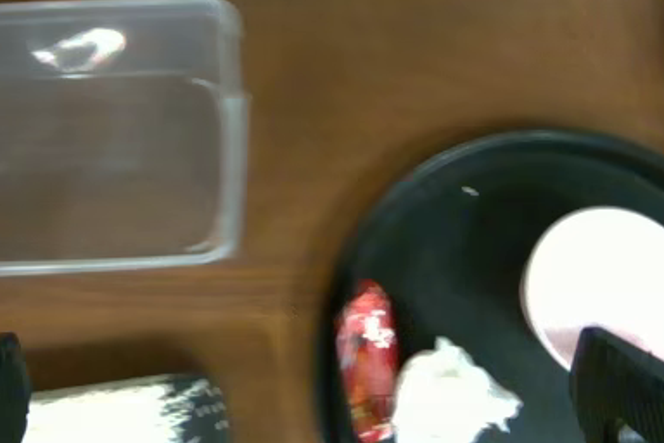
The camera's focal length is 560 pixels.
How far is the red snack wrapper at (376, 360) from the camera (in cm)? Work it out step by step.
Real size ~ 4.0 cm
Endpoints: (341, 367), (397, 357)
Size in the image = sqrt((397 - 341)**2 + (367 - 357)**2) = 57 px
Distance from the camera = focal length * real size / size in the image = 560 * 4.0 / 57 = 39.3 cm
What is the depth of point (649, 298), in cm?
39.0
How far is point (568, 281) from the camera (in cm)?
39.4
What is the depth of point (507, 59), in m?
0.481
